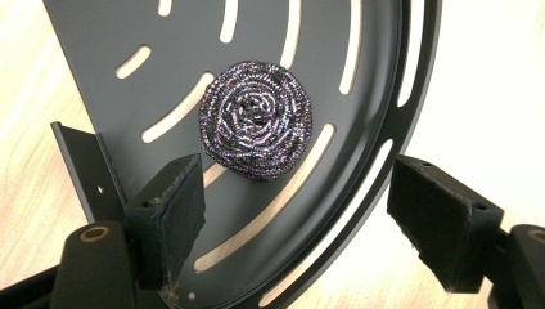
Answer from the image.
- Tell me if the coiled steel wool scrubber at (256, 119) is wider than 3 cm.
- yes
